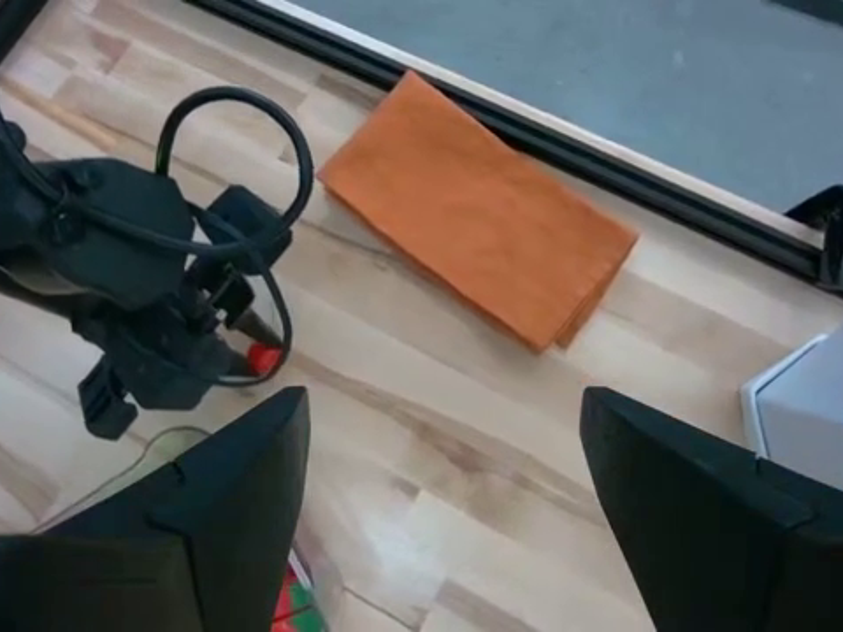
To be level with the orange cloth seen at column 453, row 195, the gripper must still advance 36 centimetres.
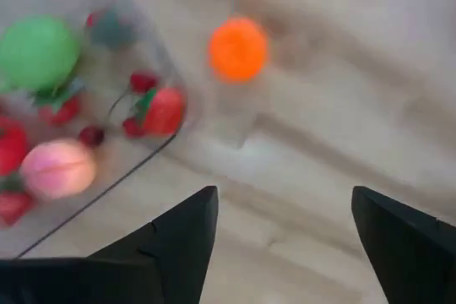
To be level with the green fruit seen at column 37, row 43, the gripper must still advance 14 centimetres.
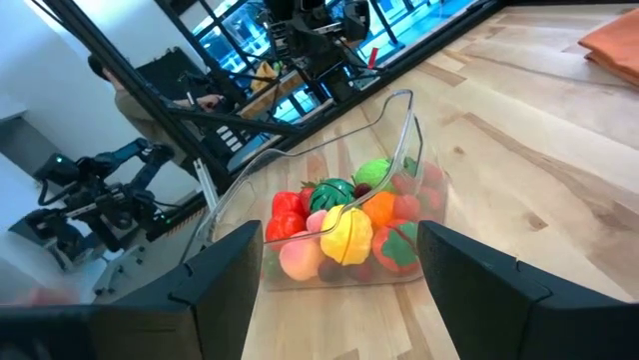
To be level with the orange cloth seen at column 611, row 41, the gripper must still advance 27 centimetres.
